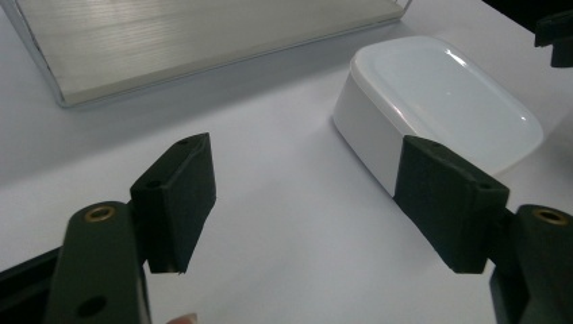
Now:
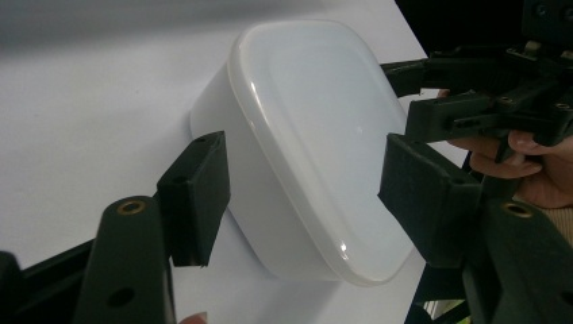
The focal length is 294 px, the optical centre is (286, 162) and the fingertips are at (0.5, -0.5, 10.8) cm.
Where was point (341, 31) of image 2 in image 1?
[426, 40]
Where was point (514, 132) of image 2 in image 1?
out of view
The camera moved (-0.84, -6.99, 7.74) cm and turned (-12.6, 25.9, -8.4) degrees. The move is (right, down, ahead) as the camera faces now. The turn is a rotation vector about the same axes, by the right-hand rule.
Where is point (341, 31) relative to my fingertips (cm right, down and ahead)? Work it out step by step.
Same point in image 1: (426, 40)
Lens distortion: small
Corrected for the turn = (426, 40) rotated by (12.6, -25.9, 8.4) degrees = (311, -12)
Disparity in y = -12 − 31 = -43 px
Pixels from centre = -12 − 162 = -174 px
Depth = (focal length × move down − pixels from centre × move ahead) / disparity = (294 × (-6.99) − (-174) × 7.74) / (-43) = (-2055.06 − (-1346.76)) / (-43) = -708.3 / (-43) = 16.5 cm
Right of the camera = (x − centre x) × depth / focal length = (341 − 286) × 16.5 / 294 = 3.1 cm
Down from the camera = (y − centre y) × depth / focal length = (31 − 162) × 16.5 / 294 = -7.4 cm
From the fingertips = (right, down, depth) − fingertips = (3.1, -7.4, 16.5) − (0.5, -0.5, 10.8) = (2.6, -6.9, 5.7) cm
Would closing now pinch that exact spot? no
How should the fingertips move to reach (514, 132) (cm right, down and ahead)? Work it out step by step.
Same point in image 1: out of view, so can't triangulate
Depth ≈ 16.6 cm
Right of the camera = (x − centre x) × depth / focal length = (514 − 286) × 16.6 / 294 = 12.9 cm
Down from the camera = (y − centre y) × depth / focal length = (132 − 162) × 16.6 / 294 = -1.7 cm
From the fingertips = (right, down, depth) − fingertips = (12.9, -1.7, 16.6) − (0.5, -0.5, 10.8) = (12.4, -1.2, 5.8) cm
Would closing now pinch that exact spot? no
